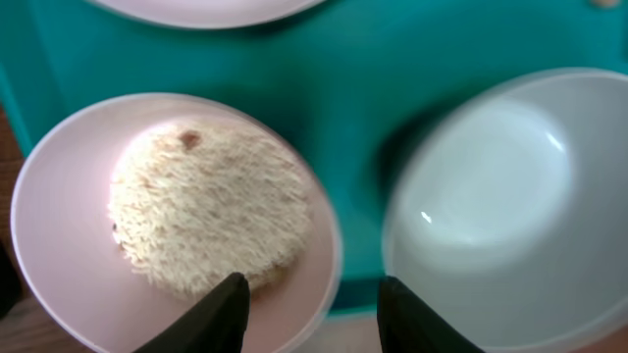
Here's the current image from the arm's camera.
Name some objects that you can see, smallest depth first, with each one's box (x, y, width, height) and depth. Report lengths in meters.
- pink bowl: [11, 93, 330, 260], 0.131 m
- teal tray: [0, 0, 628, 313], 0.151 m
- white bowl: [384, 69, 244, 283], 0.172 m

